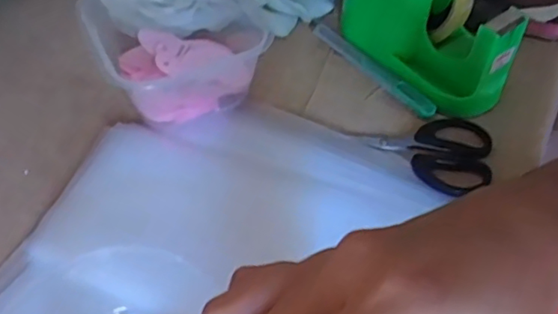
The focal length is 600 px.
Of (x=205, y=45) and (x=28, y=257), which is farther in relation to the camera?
(x=205, y=45)

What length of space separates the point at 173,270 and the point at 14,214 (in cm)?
11.7

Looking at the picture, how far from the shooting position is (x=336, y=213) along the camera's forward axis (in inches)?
15.46

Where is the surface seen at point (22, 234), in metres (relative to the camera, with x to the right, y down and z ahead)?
(-0.160, 0.048, 0.385)

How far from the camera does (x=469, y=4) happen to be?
1.424 ft

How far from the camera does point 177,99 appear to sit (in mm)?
417

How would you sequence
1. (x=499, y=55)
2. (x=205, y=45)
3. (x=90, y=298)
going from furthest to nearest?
(x=205, y=45), (x=499, y=55), (x=90, y=298)

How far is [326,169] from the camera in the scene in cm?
41.4

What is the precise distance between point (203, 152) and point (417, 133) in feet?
0.510

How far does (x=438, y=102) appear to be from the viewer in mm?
445

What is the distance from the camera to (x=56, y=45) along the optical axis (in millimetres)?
488

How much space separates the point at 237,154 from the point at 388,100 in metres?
0.127

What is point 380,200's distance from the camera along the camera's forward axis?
39.9cm

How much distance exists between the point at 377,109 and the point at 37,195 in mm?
247

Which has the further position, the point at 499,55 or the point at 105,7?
the point at 105,7

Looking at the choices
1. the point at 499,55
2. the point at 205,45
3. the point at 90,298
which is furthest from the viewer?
the point at 205,45

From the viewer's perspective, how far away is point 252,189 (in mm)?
402

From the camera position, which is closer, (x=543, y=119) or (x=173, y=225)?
(x=173, y=225)

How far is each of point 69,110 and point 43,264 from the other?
0.434 feet

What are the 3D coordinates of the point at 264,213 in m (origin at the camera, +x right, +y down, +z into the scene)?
(-0.009, 0.037, 0.390)

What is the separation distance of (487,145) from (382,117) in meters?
0.080

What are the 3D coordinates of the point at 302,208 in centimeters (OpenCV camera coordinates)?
(1.6, 3.4, 39.5)

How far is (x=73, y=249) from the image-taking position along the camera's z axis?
366 mm
